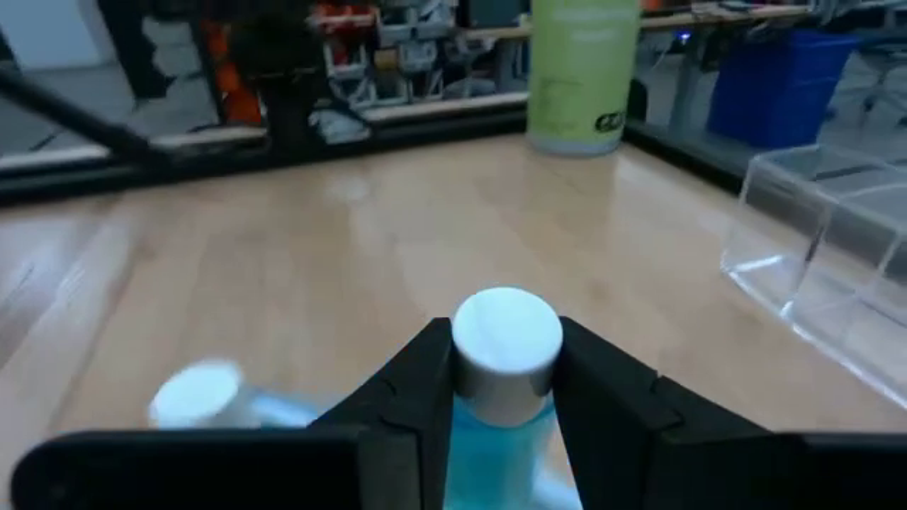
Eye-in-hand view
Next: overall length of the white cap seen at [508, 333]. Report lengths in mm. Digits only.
29
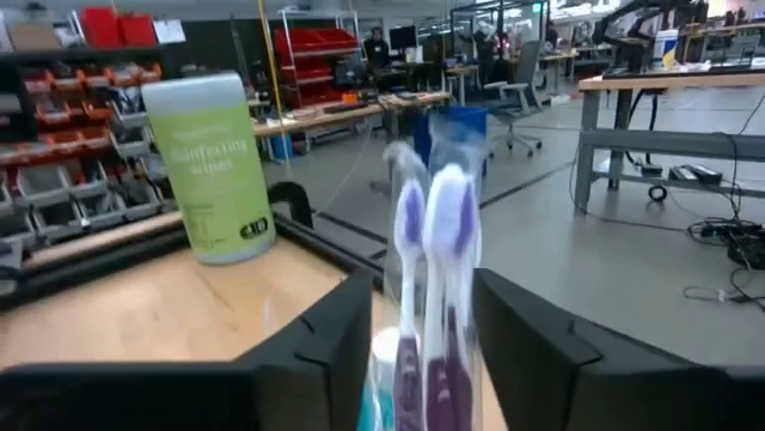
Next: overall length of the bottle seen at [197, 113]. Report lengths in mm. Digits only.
210
